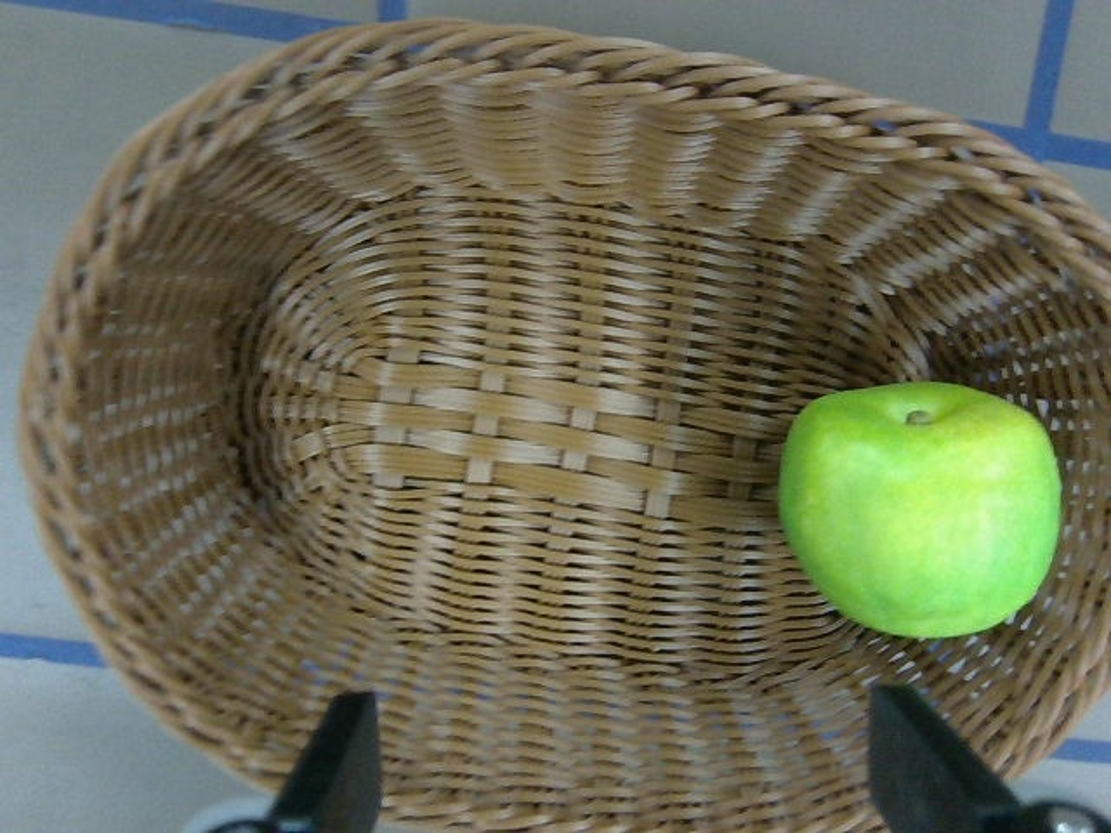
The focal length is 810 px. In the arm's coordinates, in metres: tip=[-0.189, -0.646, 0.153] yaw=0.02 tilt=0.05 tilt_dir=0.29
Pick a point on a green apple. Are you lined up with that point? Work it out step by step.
Green apple: pixel (920, 486)
Where the gripper would land: (571, 533)
Error right in the picture ≈ 0.100 m
Error up in the picture ≈ 0.027 m
Picture right, in the arm's axes = (cos(yaw), sin(yaw)) = (cos(0.02), sin(0.02)) = (1.000, 0.020)
Picture up, in the arm's axes = (-sin(yaw), cos(yaw)) = (-0.020, 1.000)
Move = error right × picture right + error up × picture up = 0.100 × (1.000, 0.020) + 0.027 × (-0.020, 1.000) = (0.099, 0.029) m
Goal = tip + move = (-0.189, -0.646) + (0.099, 0.029) = (-0.090, -0.617) m
Length of the move = √(0.099² + 0.029²) = 0.103 m
Lined up (within 0.02 m)? 0.103 ≥ 0.02, so no
